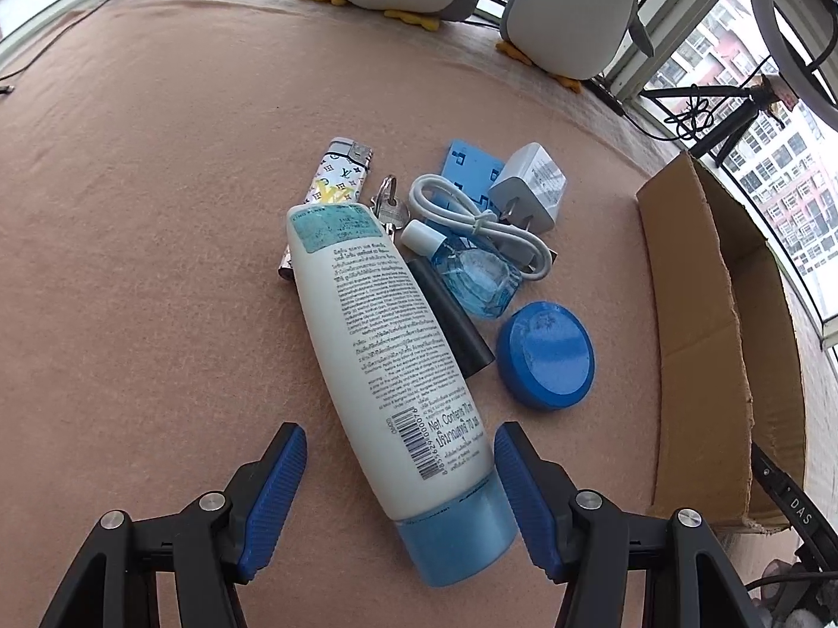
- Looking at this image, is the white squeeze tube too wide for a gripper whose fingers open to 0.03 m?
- yes
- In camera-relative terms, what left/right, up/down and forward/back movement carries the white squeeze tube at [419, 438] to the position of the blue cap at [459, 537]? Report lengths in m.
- 0.012 m right, 0.032 m down and 0.004 m back
